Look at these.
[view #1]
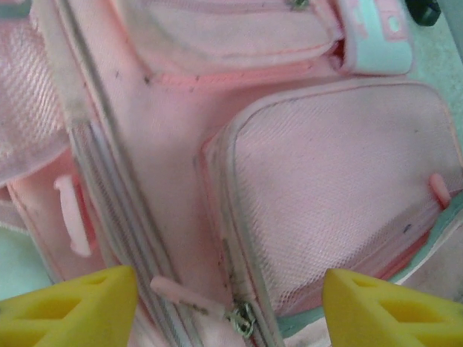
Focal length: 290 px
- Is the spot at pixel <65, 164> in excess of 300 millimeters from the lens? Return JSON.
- {"answer": false}
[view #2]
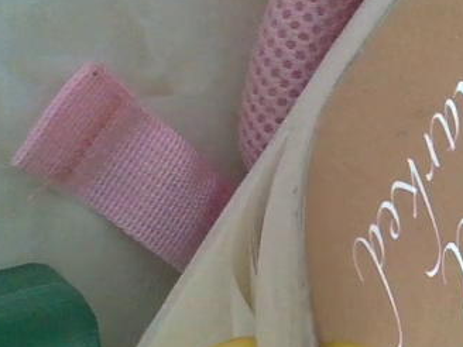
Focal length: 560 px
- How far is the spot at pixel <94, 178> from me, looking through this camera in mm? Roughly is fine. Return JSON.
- {"answer_mm": 127}
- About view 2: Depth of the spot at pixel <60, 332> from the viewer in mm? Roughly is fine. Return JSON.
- {"answer_mm": 109}
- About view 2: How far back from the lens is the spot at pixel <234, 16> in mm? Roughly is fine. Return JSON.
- {"answer_mm": 140}
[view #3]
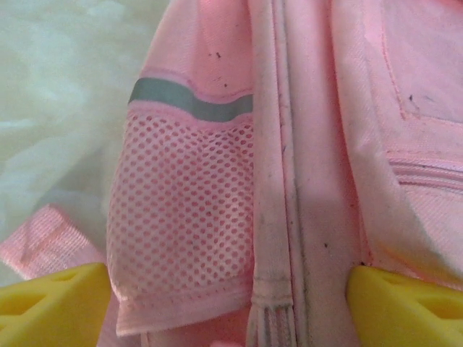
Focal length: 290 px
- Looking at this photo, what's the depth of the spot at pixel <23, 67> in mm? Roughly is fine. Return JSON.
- {"answer_mm": 136}
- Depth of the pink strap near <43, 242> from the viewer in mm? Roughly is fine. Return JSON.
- {"answer_mm": 117}
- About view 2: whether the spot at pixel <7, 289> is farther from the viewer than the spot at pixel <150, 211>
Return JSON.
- {"answer": false}
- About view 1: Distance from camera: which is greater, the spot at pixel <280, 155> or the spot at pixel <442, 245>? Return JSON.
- {"answer": "spot at pixel <442, 245>"}
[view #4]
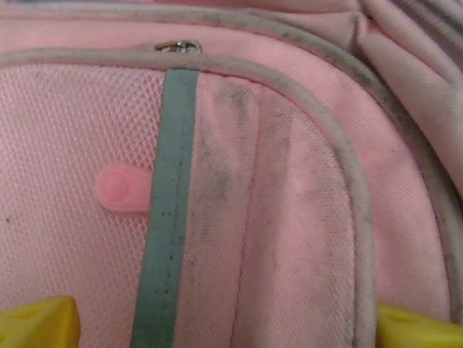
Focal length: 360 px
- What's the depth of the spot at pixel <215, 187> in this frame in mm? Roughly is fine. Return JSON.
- {"answer_mm": 95}
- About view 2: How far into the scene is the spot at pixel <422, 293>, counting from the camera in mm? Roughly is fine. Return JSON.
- {"answer_mm": 105}
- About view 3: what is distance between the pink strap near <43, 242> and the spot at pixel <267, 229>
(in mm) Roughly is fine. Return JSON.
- {"answer_mm": 94}
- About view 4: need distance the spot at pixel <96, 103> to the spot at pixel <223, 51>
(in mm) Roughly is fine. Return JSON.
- {"answer_mm": 41}
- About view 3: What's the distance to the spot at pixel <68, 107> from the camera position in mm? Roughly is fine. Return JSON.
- {"answer_mm": 139}
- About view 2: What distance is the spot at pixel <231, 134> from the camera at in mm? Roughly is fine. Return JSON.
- {"answer_mm": 144}
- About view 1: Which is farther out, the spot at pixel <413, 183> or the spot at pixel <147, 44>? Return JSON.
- {"answer": "spot at pixel <413, 183>"}
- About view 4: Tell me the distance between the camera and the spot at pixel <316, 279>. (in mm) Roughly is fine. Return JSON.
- {"answer_mm": 86}
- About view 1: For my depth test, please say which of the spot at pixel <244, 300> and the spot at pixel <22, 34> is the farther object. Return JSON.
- {"answer": "spot at pixel <22, 34>"}
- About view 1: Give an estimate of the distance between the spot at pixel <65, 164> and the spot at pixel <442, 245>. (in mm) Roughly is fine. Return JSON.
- {"answer_mm": 231}
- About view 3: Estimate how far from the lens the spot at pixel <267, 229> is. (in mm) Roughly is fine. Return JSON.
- {"answer_mm": 86}
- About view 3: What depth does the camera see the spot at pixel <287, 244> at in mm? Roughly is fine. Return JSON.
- {"answer_mm": 86}
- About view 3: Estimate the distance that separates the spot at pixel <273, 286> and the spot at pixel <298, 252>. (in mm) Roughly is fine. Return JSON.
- {"answer_mm": 13}
